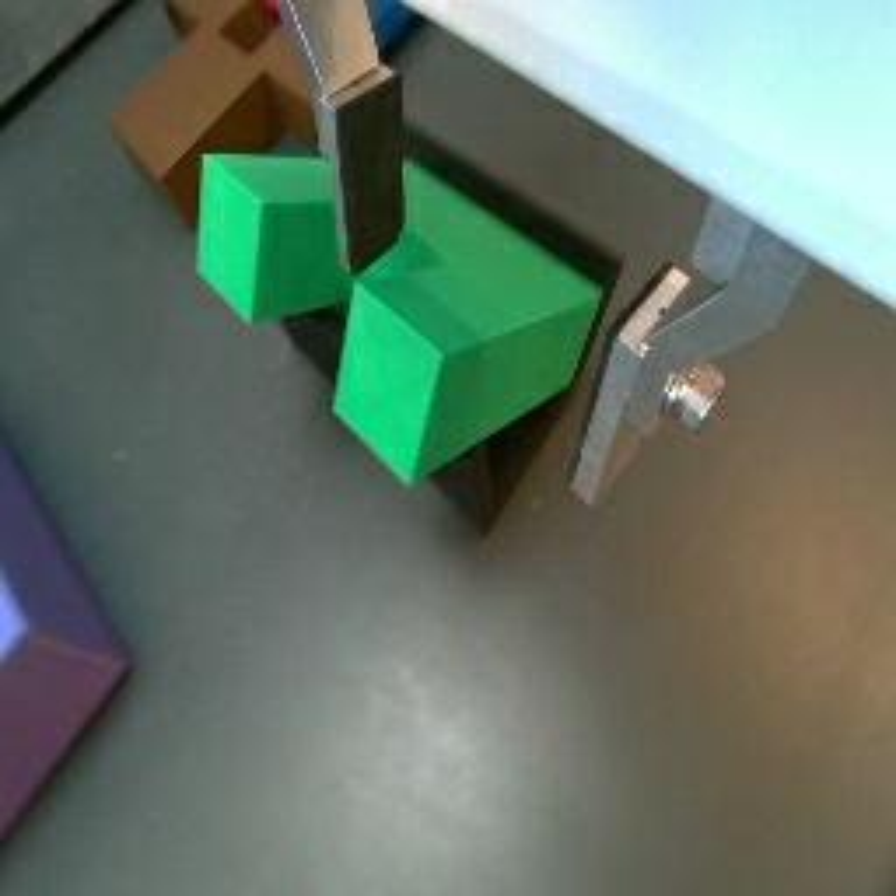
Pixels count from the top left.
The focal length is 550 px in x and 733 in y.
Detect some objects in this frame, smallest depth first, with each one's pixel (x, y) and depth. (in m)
- brown wooden block: [481, 481]; 0.184 m
- purple tray: [61, 663]; 0.187 m
- brown wooden block: [236, 78]; 0.287 m

